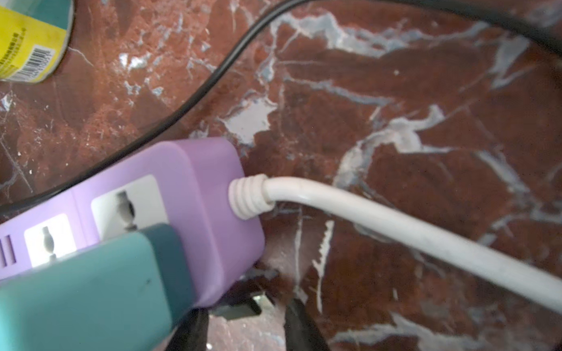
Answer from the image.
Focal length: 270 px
distance from camera to point column 179, row 264?
(a) 14.9 cm (b) 7.7 cm
b
I need to know: is point column 397, row 78 over 3 cm from the camera?
(a) Yes (b) No
a
Point column 144, row 139 nearer to the lens than point column 419, row 301?
(a) Yes (b) No
b
what is distance of point column 478, row 347 to the camera
(a) 22.2 cm (b) 14.2 cm (c) 9.1 cm
c
What's the range from the camera to point column 298, row 197?
(a) 8.2 cm (b) 1.8 cm (c) 3.8 cm
a
